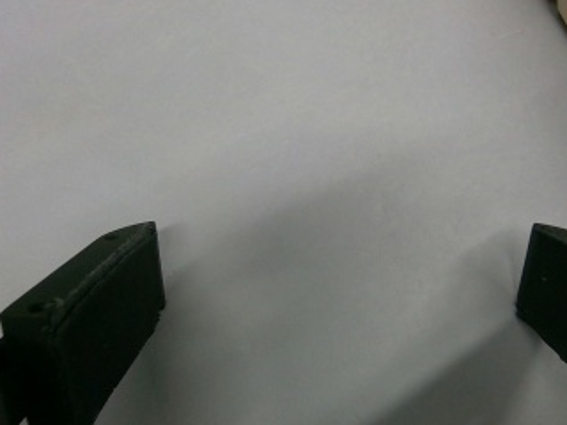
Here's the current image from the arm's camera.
Tell me which of the spot at (564,20) and the spot at (218,356) is more distant from the lens.
The spot at (564,20).

How far does the spot at (330,385) lie from the point of view of this shot? Use inches.
4.1 inches.

Estimate the camera's range to the spot at (559,232). Use inches.
3.1 inches.

Which object lies further away from the lens, the spot at (271,188) or the spot at (550,262)?
The spot at (271,188).

How far away from the viewer does the spot at (364,332) sit? Use inches.
4.2 inches.

How far do you reckon the spot at (364,332) is from the spot at (218,356)? Use inches.
1.6 inches.

Measure the spot at (330,385) to the spot at (559,232), straight line. Use inches.
2.7 inches.

If you stretched a string from the spot at (271,188) straight to the spot at (550,262), how long would it be? Use inches.
3.1 inches.

